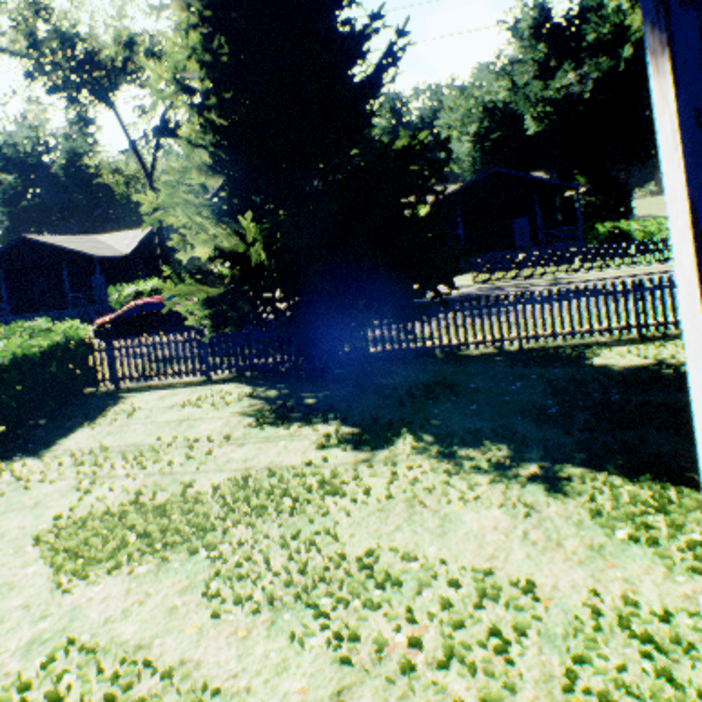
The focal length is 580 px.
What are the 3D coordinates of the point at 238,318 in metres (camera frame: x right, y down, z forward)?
(-2.65, -0.78, 13.14)

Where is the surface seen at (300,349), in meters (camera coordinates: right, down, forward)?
(-1.10, -0.08, 11.79)

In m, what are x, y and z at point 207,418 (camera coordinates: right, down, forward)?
(-2.80, 1.24, 11.08)

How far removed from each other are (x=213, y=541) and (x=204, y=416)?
17.1 ft

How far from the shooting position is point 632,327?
558 inches

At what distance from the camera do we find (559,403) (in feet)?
31.5

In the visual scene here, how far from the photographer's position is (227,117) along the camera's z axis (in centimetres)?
1106

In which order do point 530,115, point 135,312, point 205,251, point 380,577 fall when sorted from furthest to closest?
point 530,115, point 135,312, point 205,251, point 380,577

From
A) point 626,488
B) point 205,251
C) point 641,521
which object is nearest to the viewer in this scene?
point 641,521

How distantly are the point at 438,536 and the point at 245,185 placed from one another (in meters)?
8.41

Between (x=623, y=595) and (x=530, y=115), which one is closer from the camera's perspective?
(x=623, y=595)

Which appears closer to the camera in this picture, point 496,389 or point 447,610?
point 447,610

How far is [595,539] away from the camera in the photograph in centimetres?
590

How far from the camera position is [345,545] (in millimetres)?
6080

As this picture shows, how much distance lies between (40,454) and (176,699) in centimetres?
705

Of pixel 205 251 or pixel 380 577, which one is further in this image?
pixel 205 251

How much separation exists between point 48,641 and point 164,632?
0.99 meters

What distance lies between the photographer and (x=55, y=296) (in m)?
43.5

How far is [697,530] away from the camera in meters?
5.95

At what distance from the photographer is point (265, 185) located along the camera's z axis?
1172cm

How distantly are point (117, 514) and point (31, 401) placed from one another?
6041 millimetres

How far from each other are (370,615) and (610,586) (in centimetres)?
187

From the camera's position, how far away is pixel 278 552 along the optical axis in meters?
6.04
